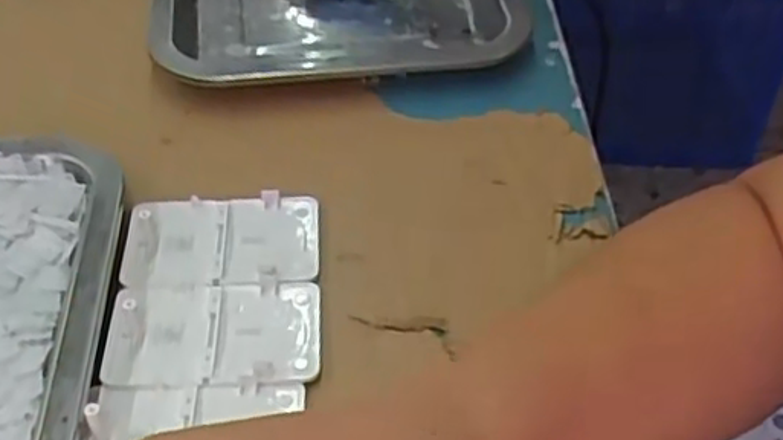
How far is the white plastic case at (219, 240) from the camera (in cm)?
40.6
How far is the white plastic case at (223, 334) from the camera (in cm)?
37.5
